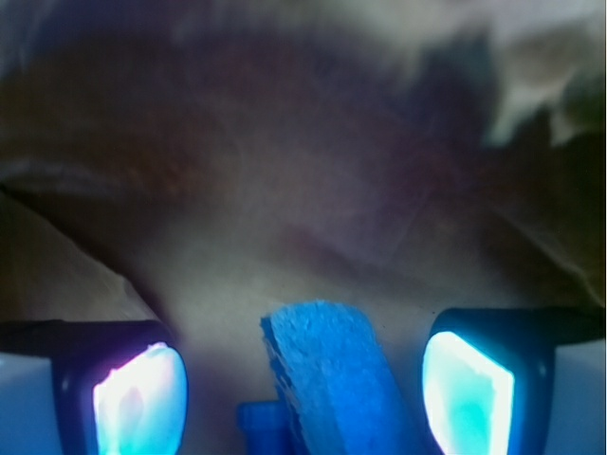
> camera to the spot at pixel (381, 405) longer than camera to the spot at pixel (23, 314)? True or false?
false
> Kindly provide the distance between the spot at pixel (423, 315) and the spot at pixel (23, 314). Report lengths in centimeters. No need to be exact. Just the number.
14
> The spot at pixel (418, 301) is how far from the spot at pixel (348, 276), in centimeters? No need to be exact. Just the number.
2
